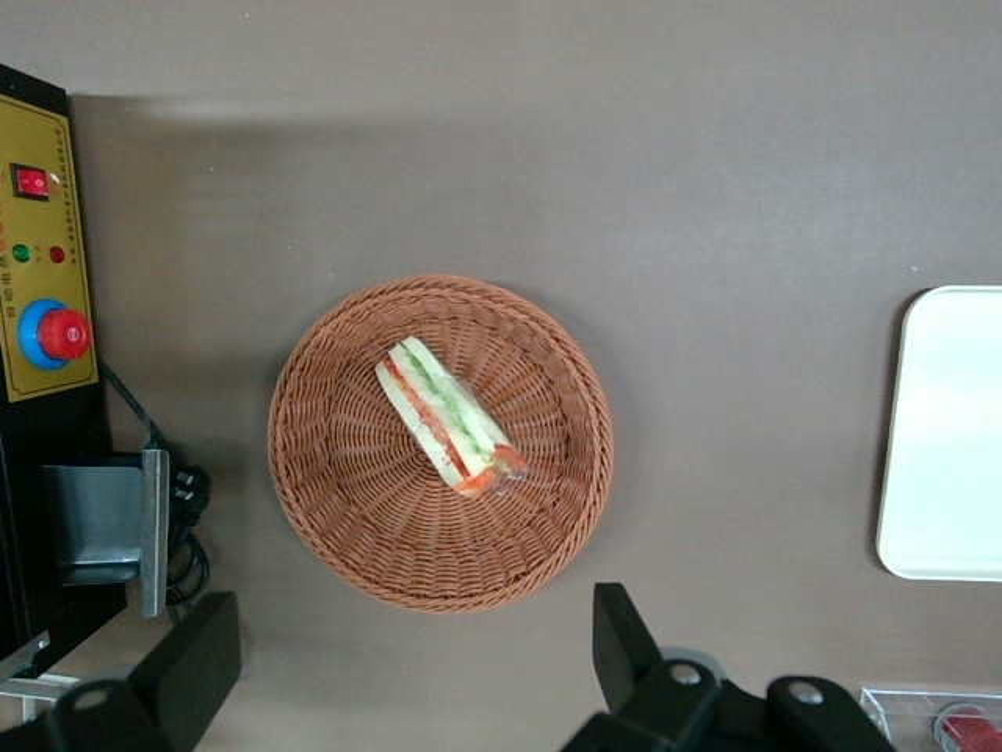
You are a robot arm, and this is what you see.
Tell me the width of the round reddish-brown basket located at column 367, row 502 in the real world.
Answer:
28.8 centimeters.
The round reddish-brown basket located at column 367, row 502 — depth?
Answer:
56.6 centimeters.
